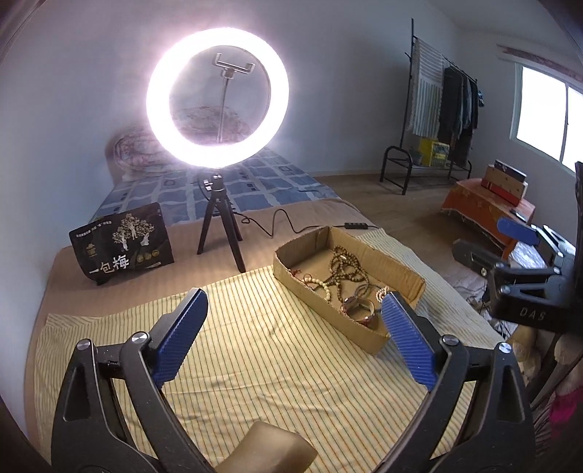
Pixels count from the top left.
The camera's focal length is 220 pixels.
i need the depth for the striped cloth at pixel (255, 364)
28.8 centimetres from the camera.
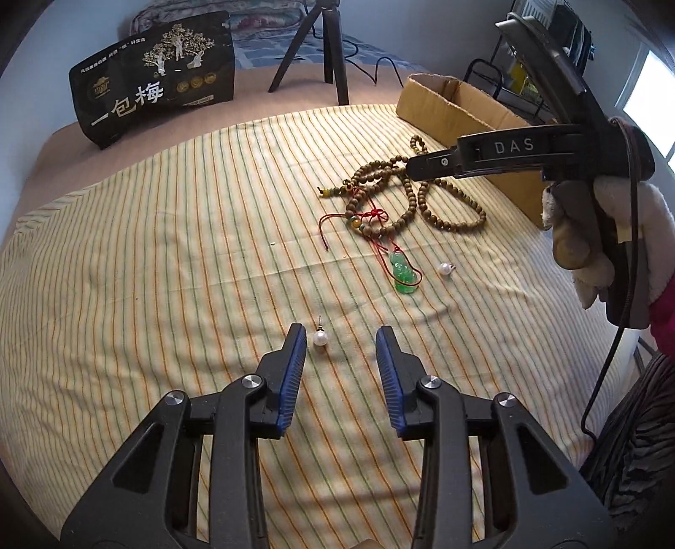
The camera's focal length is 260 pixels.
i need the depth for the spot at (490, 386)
14.0 centimetres from the camera.
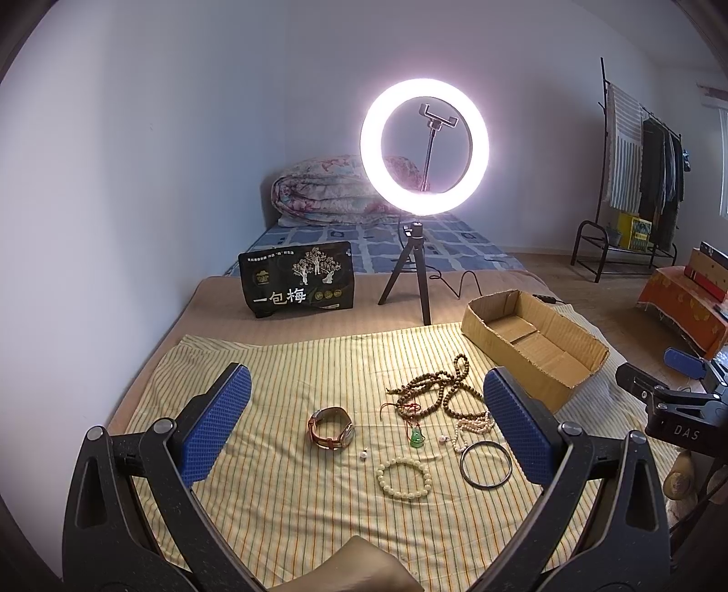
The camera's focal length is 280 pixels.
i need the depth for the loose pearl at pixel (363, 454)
30.0 centimetres from the camera.
